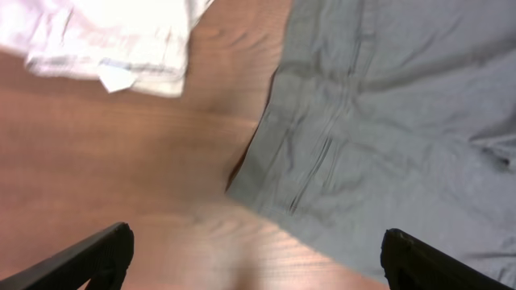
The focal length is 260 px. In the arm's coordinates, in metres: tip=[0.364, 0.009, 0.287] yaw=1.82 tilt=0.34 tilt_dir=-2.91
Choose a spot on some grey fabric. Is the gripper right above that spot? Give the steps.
Grey fabric: pixel (382, 152)
Going straight down, the gripper lands at: (257, 145)
Offset right in the image: about 0.187 m
Offset up in the image: about -0.010 m
Image right, in the arm's axes = (cos(yaw), sin(yaw)) = (cos(1.82), sin(1.82)) = (-0.247, 0.969)
Image up, in the arm's axes = (-sin(yaw), cos(yaw)) = (-0.969, -0.247)
Move = offset right * image right + offset up * image up = 0.187 * (-0.247, 0.969) + (-0.010) * (-0.969, -0.247) = (-0.036, 0.184) m
Target = tip + move = (0.364, 0.009) + (-0.036, 0.184) = (0.328, 0.193) m
Distance to move = sqrt((-0.036)^2 + 0.184^2) = 0.187 m
Lined up (within 0.02 m)? 0.187 >= 0.02, so no
